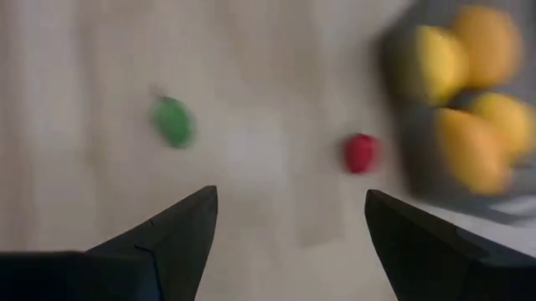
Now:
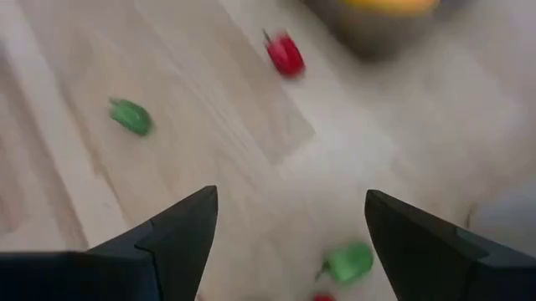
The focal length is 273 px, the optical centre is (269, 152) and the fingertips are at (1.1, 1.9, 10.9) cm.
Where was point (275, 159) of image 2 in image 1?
[305, 241]
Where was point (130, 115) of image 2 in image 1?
[171, 113]
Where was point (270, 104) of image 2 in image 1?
[321, 189]
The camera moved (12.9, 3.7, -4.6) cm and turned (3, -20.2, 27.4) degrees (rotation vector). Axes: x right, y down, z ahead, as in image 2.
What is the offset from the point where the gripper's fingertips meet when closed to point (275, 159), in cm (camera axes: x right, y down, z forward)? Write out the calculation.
Same point in image 1: (305, 241)
Lens distortion: small
With the camera's turn undone = (305, 241) rotated by (-3, 20.2, -27.4) degrees = (460, 215)
Shift in x = 460 - 275 = 185 px
Pixels from centre = 460 - 269 = 191 px
Depth = (focal length * move right - pixels from centre * move ahead) / shift = (273 * 12.9 - 191 * (-4.6)) / 185 = (3521.7 - (-878.6)) / 185 = 4400.3 / 185 = 23.8 cm
Right of the camera = (x - centre x) * depth / focal length = (275 - 269) * 23.8 / 273 = 0.5 cm
Down from the camera = (y - centre y) * depth / focal length = (159 - 152) * 23.8 / 273 = 0.6 cm
Offset = (right, down, depth) - fingertips = (0.5, 0.6, 23.8) - (1.1, 1.9, 10.9) = (-0.6, -1.3, 12.9) cm
Would the fingertips close on that exact spot? no
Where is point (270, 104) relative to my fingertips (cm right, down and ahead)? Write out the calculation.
Same point in image 1: (321, 189)
Lens distortion: small
With the camera's turn undone = (321, 189) rotated by (-3, 20.2, -27.4) degrees = (447, 152)
Shift in x = 447 - 270 = 177 px
Pixels from centre = 447 - 269 = 178 px
Depth = (focal length * move right - pixels from centre * move ahead) / shift = (273 * 12.9 - 178 * (-4.6)) / 177 = (3521.7 - (-818.8)) / 177 = 4340.5 / 177 = 24.5 cm
Right of the camera = (x - centre x) * depth / focal length = (270 - 269) * 24.5 / 273 = 0.1 cm
Down from the camera = (y - centre y) * depth / focal length = (104 - 152) * 24.5 / 273 = -4.3 cm
Offset = (right, down, depth) - fingertips = (0.1, -4.3, 24.5) - (1.1, 1.9, 10.9) = (-1.0, -6.2, 13.6) cm
Would the fingertips close on that exact spot? no
